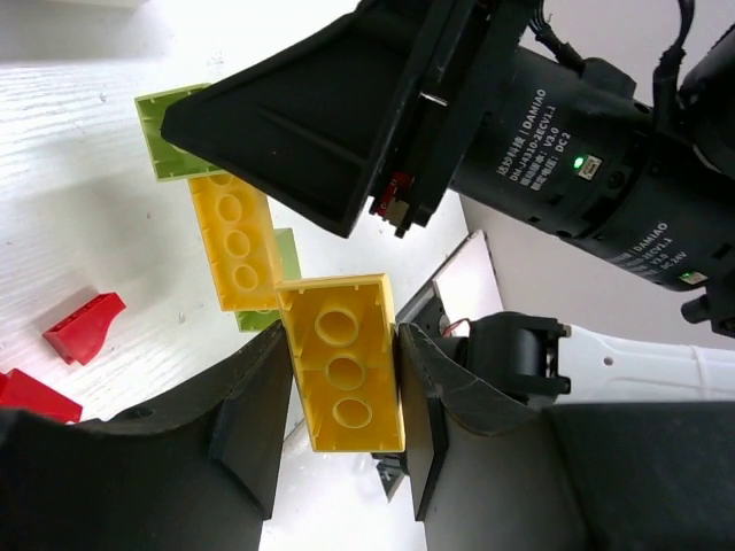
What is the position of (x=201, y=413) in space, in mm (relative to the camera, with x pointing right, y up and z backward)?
(-27, -21, -73)

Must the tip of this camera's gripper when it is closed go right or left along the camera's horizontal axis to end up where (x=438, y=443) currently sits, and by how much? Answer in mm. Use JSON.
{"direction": "right", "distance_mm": 18}

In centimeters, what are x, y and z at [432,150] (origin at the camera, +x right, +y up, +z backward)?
(2.0, 4.2, -14.2)

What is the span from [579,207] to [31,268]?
231mm

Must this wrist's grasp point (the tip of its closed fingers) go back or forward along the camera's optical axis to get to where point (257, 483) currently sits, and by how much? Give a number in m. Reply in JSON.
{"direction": "back", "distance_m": 0.054}

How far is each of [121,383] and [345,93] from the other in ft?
0.607

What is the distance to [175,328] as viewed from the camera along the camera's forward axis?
10.05 inches

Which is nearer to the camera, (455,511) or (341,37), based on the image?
(455,511)

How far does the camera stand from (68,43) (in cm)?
22.0

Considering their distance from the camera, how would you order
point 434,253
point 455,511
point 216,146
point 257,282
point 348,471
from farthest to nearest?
point 434,253
point 348,471
point 257,282
point 216,146
point 455,511

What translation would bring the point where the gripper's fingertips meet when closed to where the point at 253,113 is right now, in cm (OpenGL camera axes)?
(-3.3, 7.3, -0.1)

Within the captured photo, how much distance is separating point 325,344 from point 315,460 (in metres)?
0.236

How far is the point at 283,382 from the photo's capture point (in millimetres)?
123

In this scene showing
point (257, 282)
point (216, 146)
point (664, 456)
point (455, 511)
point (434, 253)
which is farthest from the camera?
point (434, 253)

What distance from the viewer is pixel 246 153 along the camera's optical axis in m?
0.155

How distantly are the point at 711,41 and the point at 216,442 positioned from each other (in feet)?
2.001

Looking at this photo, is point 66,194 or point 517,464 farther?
point 66,194

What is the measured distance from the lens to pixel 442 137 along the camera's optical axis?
0.454ft

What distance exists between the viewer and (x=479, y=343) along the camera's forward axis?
383 millimetres

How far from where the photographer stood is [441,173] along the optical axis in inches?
5.69

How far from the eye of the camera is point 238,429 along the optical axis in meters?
0.081

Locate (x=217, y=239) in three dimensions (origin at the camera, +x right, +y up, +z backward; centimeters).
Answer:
(-6.7, 1.9, -19.7)

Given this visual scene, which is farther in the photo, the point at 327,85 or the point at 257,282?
the point at 257,282

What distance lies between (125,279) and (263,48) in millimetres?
204

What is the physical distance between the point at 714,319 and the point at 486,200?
0.333ft

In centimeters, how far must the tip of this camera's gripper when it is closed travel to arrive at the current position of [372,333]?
1.9

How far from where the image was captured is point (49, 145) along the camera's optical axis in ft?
0.689
